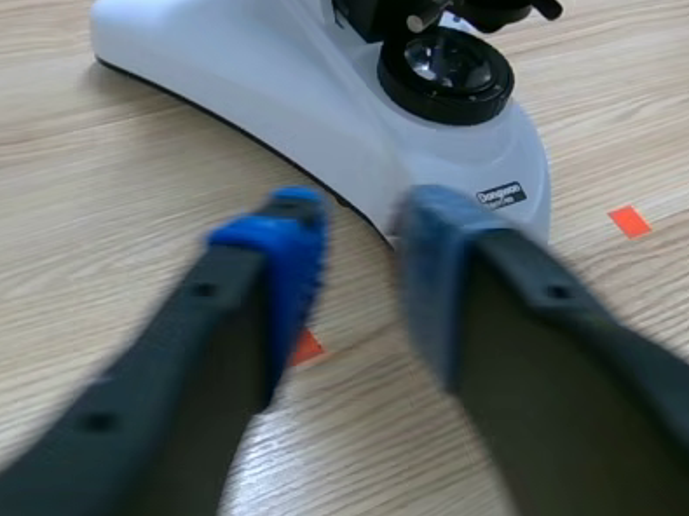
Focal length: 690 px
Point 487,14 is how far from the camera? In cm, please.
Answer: 27.1 cm
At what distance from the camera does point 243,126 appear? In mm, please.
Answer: 372 mm
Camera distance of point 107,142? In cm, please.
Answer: 37.2 cm
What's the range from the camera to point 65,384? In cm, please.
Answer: 28.1 cm
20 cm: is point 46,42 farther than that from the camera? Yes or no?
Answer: Yes
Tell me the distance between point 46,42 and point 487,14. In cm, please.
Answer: 28.8 cm
